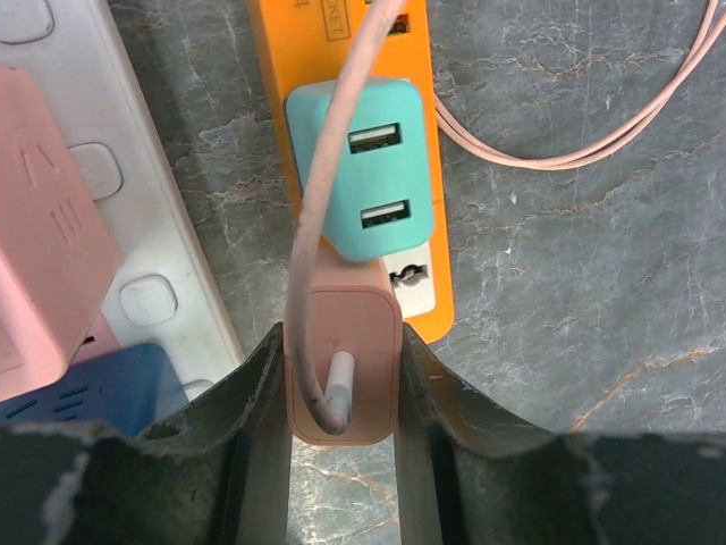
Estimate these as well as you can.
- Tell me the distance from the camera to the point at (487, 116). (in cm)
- About 19.8cm.
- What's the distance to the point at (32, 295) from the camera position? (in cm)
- About 8.6cm.
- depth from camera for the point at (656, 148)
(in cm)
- About 23.1cm.
